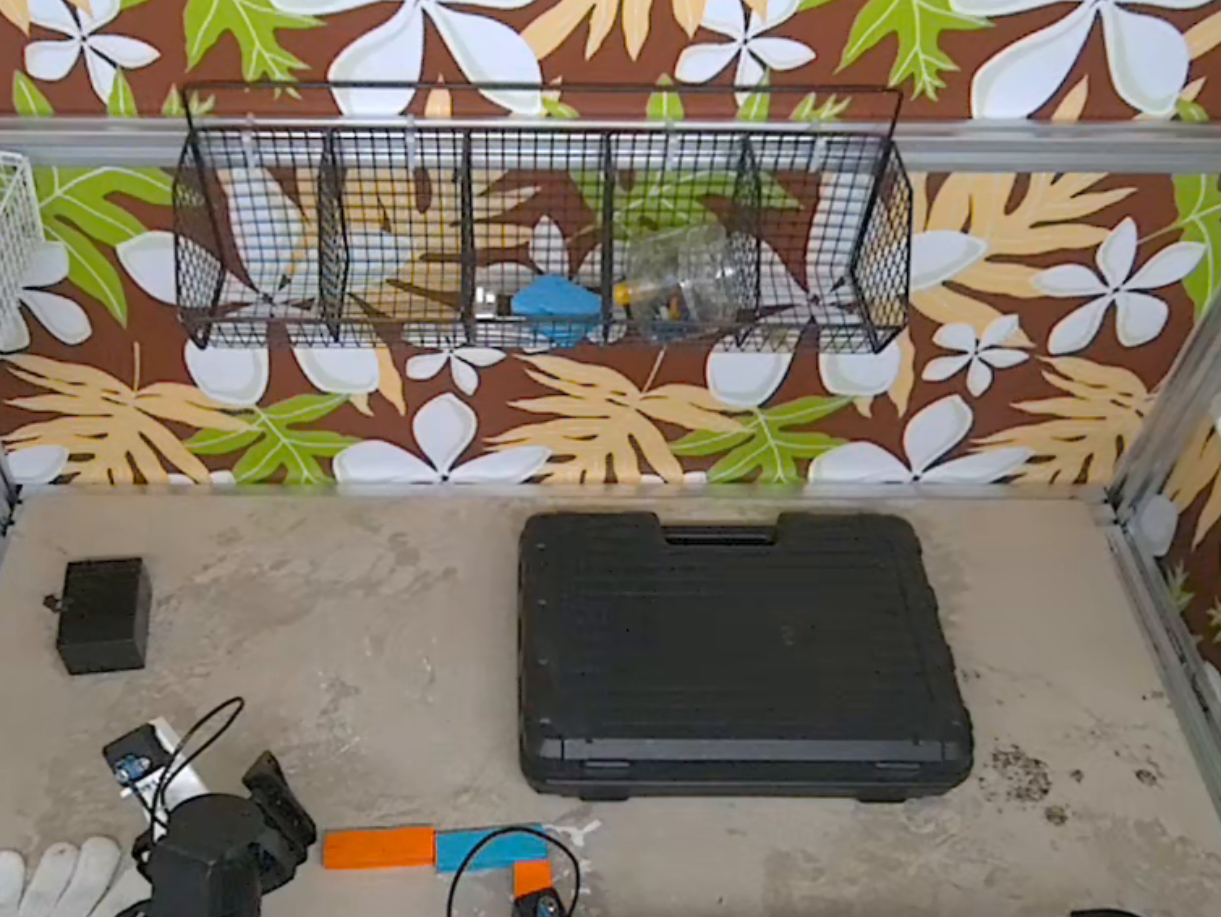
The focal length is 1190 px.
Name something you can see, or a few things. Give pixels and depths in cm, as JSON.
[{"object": "black plastic tool case", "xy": [802, 653], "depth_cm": 100.8}, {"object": "small black box", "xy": [102, 606], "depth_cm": 108.7}, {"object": "black wire basket", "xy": [332, 214], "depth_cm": 97.8}, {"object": "blue object in basket", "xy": [559, 308], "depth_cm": 96.4}]
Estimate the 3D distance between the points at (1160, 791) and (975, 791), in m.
0.16
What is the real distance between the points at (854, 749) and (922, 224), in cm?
46.3
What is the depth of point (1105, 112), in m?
0.96
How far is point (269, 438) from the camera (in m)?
1.22
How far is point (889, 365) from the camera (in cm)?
116.2
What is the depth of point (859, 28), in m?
0.90
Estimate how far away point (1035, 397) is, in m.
1.19
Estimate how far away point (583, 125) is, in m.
0.94
